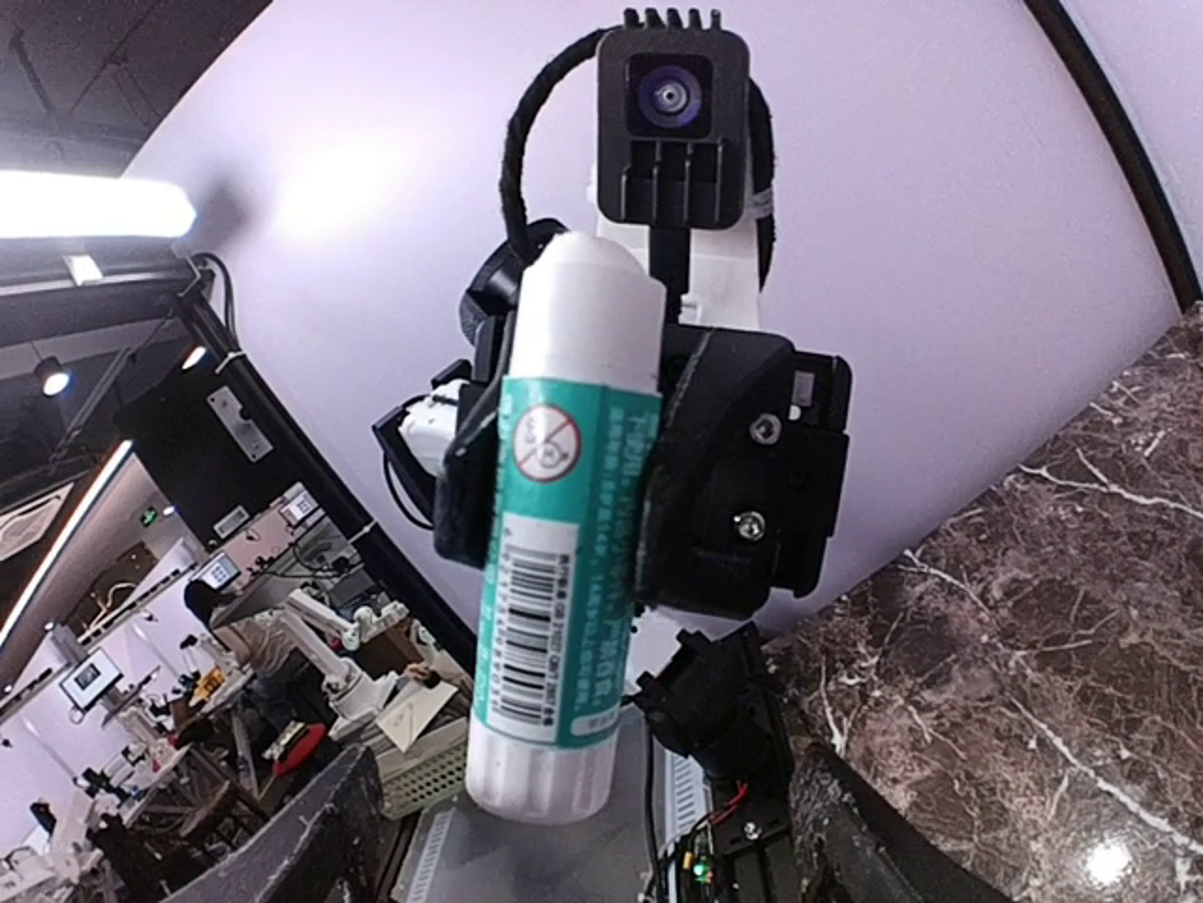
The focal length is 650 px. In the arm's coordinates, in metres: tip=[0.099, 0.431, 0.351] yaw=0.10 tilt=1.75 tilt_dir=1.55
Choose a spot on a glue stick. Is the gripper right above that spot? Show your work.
Glue stick: pixel (559, 546)
Where the gripper would land: (586, 780)
Error right in the image ≈ 0.021 m (measured parallel to the ground, though from here the point appears left of the landing spot)
Error up in the image ≈ 0.001 m
Image right, in the arm's axes = (cos(yaw), sin(yaw)) = (cos(0.10), sin(0.10)) = (0.995, 0.100)
Image up, in the arm's axes = (-sin(yaw), cos(yaw)) = (-0.100, 0.995)
Move = error right × image right + error up × image up = 0.021 × (0.995, 0.100) + 0.001 × (-0.100, 0.995) = (0.021, 0.003) m
New position = tip + move = (0.099, 0.431) + (0.021, 0.003) = (0.120, 0.434) m
Length of the move = √(0.021² + 0.003²) = 0.021 m
Lined up (within 0.02 m)? 0.021 ≥ 0.02, so no
